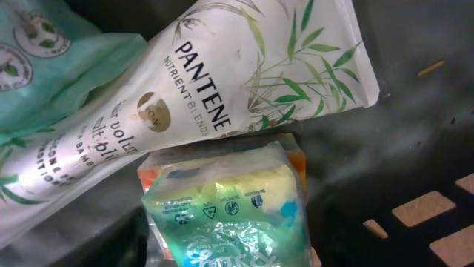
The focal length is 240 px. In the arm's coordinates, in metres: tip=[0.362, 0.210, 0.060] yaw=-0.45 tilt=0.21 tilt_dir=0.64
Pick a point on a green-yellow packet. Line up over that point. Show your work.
Green-yellow packet: at (230, 208)
Where the gripper would land: (235, 219)
Gap right in the picture ≈ -0.003 m
Gap up in the picture ≈ 0.016 m
Picture right, in the arm's axes = (cos(yaw), sin(yaw)) = (cos(-0.45), sin(-0.45)) = (0.900, -0.435)
Picture up, in the arm's axes = (-sin(yaw), cos(yaw)) = (0.435, 0.900)
Move = gap right × picture right + gap up × picture up = -0.003 × (0.900, -0.435) + 0.016 × (0.435, 0.900) = (0.004, 0.016) m
Target = tip + move = (0.362, 0.210) + (0.004, 0.016) = (0.366, 0.226) m
Length of the move = √(0.004² + 0.016²) = 0.016 m
Lined up before moving (within 0.02 m)? 0.016 < 0.02, so yes
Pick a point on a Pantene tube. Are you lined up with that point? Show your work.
Pantene tube: at (223, 82)
Where the gripper would land: (235, 219)
Gap right in the picture ≈ -0.005 m
Gap up in the picture ≈ 0.053 m
Picture right, in the arm's axes = (cos(yaw), sin(yaw)) = (cos(-0.45), sin(-0.45)) = (0.900, -0.435)
Picture up, in the arm's axes = (-sin(yaw), cos(yaw)) = (0.435, 0.900)
Move = gap right × picture right + gap up × picture up = -0.005 × (0.900, -0.435) + 0.053 × (0.435, 0.900) = (0.019, 0.050) m
Target = tip + move = (0.362, 0.210) + (0.019, 0.050) = (0.381, 0.260) m
Length of the move = √(0.019² + 0.050²) = 0.053 m
Lined up (within 0.02 m)? 0.053 ≥ 0.02, so no
